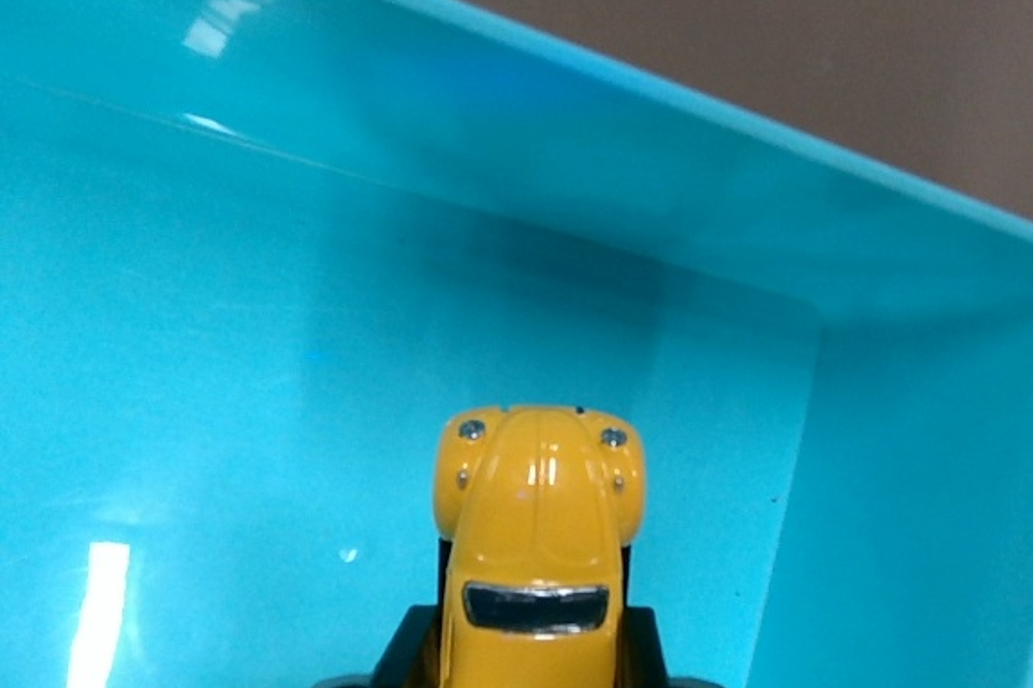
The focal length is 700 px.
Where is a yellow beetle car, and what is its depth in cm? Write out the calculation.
Pixel: (541, 485)
Endpoints: (441, 613), (621, 616)
Size in pixels = √((621 - 441)² + (616 - 613)²) = 180 px
Actual size ≈ 3.6 cm
Depth = focal length × actual size / size in pixels = 700 × 3.6 / 180 = 14.0 cm
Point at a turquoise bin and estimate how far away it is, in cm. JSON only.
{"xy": [326, 211], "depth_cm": 20.0}
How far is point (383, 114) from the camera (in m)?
0.154
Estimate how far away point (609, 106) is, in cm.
13.3
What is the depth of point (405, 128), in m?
0.161
